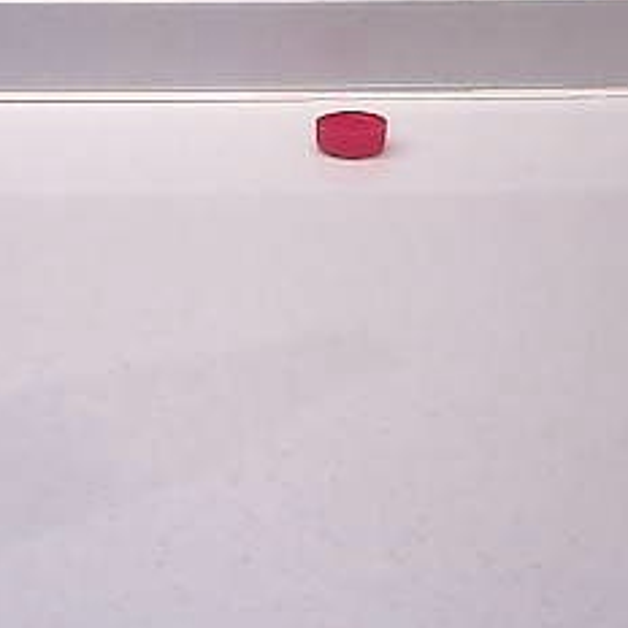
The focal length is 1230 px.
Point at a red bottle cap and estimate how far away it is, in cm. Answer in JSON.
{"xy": [350, 136], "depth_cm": 57.5}
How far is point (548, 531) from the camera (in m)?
0.315
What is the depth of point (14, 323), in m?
0.420
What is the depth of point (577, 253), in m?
0.472
